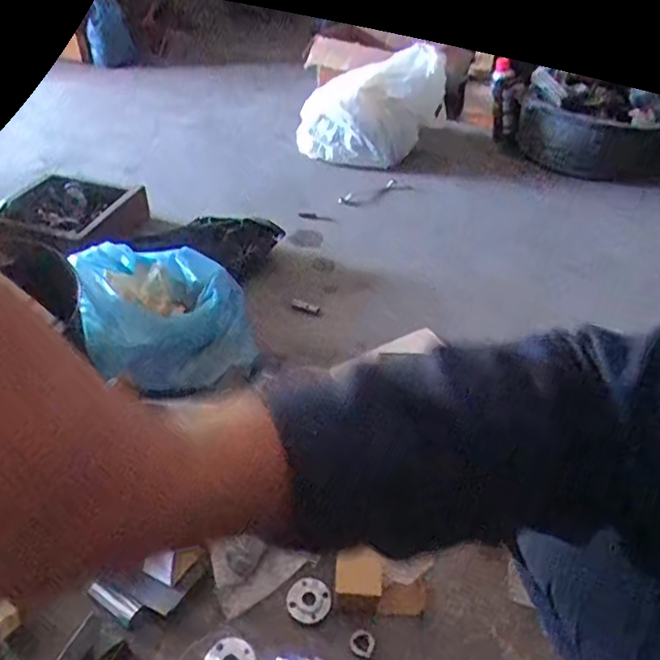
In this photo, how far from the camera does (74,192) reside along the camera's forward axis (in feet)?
4.144

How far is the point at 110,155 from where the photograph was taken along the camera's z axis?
4.907 feet

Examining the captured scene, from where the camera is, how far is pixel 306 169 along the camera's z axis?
150.6 cm

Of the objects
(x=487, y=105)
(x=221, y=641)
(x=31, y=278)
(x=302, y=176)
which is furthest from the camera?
(x=487, y=105)

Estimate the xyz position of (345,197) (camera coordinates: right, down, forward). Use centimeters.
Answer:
(4.0, -33.7, 147.1)

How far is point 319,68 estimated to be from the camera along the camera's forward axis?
1.877 metres

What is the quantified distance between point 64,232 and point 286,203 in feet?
1.948

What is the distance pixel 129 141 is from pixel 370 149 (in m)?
0.691

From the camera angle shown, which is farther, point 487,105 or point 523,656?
point 487,105

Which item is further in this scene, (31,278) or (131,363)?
(31,278)

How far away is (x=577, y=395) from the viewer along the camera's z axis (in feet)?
0.867

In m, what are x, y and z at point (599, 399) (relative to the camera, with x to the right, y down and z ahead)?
(0.121, 0.031, 0.260)

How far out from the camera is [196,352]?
90.4 cm

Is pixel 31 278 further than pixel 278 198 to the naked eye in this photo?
No

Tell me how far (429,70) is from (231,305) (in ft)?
3.223

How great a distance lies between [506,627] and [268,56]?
1.894m

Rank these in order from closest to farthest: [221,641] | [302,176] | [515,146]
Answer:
[221,641], [302,176], [515,146]

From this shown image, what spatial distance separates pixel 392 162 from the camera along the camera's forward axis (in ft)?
5.339

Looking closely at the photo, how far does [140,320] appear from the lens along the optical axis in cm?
84.6

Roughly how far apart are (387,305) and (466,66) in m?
1.046

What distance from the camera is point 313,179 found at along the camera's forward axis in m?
1.501

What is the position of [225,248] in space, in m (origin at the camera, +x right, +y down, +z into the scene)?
(-0.227, -0.176, 1.251)

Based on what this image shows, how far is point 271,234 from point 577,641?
3.110 ft
